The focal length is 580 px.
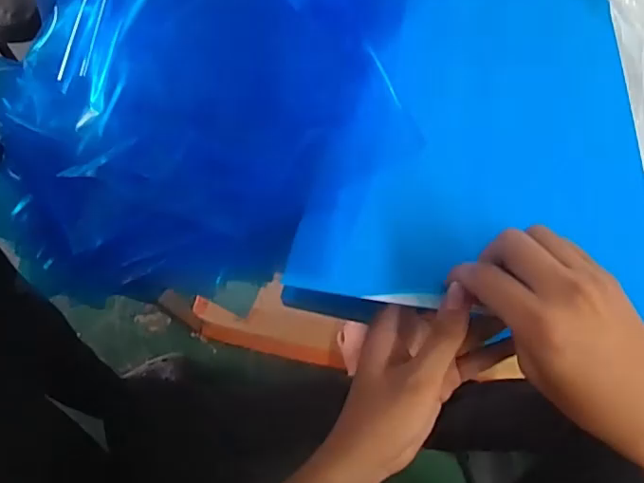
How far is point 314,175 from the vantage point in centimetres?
39.2

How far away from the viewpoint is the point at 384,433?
327 millimetres

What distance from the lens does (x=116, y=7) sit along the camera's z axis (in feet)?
1.36

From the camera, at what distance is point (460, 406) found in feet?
2.82

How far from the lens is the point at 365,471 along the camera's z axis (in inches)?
13.23

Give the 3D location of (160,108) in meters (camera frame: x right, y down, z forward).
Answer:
(-0.118, -0.095, 0.406)

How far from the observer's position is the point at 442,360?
12.82 inches

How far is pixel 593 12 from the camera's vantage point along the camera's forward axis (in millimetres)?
478

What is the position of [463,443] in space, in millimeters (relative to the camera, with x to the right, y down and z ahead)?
(229, 334, 889)

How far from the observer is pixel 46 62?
1.419 feet

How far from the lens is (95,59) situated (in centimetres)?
41.3
